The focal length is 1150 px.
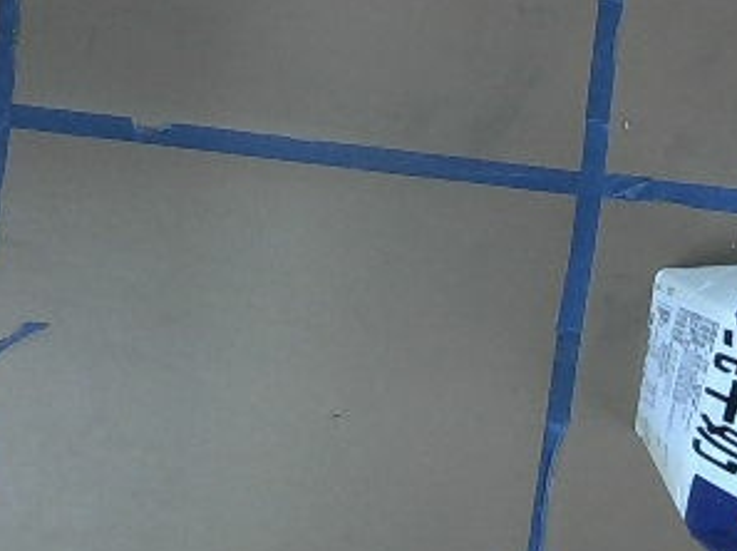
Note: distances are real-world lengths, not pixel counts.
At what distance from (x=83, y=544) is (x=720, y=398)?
0.286 metres

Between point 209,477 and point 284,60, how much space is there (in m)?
0.179

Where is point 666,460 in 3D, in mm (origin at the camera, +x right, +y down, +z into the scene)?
(107, 67, 413)

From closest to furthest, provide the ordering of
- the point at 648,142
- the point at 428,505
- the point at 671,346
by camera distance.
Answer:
the point at 671,346
the point at 648,142
the point at 428,505

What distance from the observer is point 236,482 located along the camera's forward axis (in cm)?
50.6

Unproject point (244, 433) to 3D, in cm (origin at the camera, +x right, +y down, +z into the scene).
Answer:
(-5.2, 6.6, 50.3)

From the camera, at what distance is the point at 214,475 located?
50.7 cm

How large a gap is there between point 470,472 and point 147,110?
0.203m

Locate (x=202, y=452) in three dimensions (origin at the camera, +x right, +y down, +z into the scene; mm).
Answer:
(-69, 74, 506)

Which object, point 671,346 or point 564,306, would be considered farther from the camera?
point 564,306

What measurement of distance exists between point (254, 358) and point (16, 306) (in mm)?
102

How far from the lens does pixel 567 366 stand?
1.594ft

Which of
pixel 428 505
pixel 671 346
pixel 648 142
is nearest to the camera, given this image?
pixel 671 346

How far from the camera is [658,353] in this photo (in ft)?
1.464

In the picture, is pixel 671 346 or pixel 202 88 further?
pixel 202 88

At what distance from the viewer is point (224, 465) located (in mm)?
506

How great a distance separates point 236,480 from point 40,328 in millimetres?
104

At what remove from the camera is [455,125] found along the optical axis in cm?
47.5

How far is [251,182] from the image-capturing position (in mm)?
486

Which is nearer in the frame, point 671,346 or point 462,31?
point 671,346

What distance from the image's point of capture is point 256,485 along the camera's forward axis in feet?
1.659

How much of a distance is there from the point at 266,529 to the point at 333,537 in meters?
0.029

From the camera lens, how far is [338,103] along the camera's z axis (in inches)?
18.82
